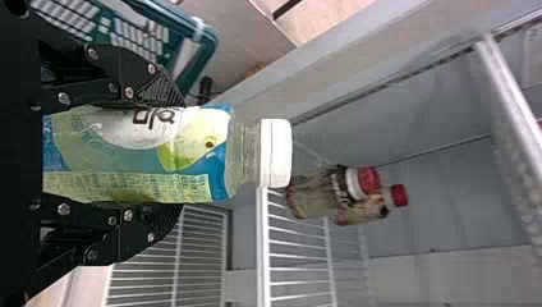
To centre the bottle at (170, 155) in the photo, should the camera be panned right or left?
Left.

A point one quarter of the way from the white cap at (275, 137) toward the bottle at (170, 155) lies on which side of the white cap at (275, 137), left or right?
Left.

